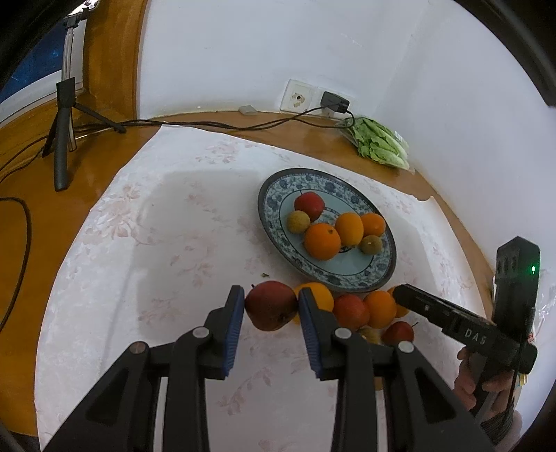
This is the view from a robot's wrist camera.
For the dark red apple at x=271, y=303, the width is 3.0 centimetres.
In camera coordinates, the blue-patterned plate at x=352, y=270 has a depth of 20.5 centimetres.
